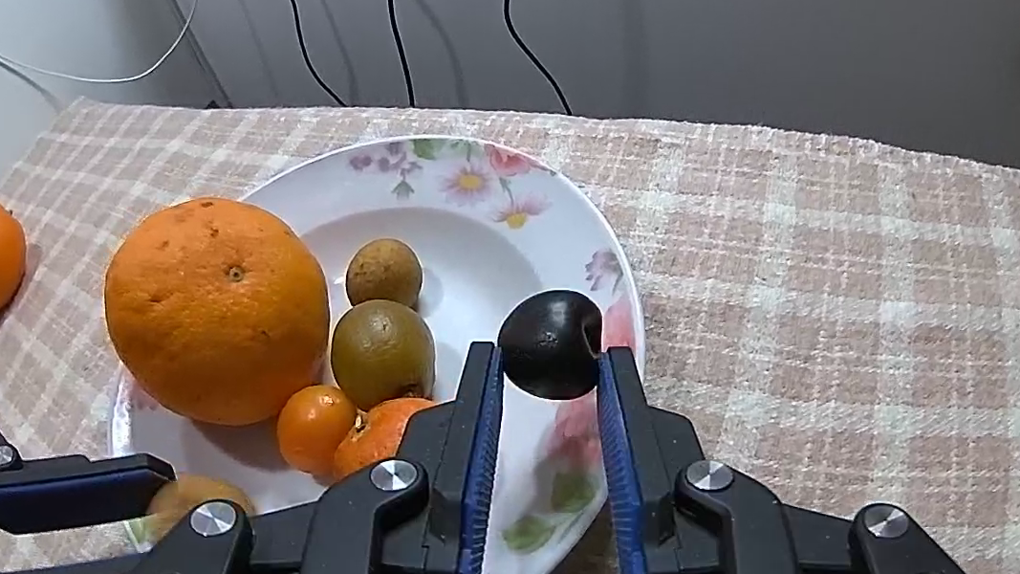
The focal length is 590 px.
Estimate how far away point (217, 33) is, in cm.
56.0
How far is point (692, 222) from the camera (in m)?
0.212
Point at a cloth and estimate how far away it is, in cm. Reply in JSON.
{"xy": [873, 299], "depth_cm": 17.4}
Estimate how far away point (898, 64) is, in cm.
35.8
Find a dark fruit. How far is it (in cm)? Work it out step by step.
Pixel: (549, 342)
Edge pixels: (549, 291), (549, 400)
Span in the image = 400 − 291 = 109 px
Real span ≈ 2.3 cm
Distance = focal length × real span / span in the image = 590 × 2.3 / 109 = 12.4 cm
